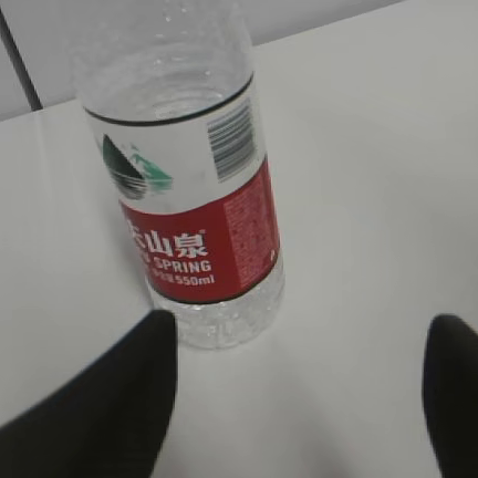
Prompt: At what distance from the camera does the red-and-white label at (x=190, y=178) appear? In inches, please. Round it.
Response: 7 inches

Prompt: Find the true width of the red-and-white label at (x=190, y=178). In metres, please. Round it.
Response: 0.06 metres

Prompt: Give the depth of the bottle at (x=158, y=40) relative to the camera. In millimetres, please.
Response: 169 millimetres

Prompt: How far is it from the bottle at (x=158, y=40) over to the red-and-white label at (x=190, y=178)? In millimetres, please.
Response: 45 millimetres

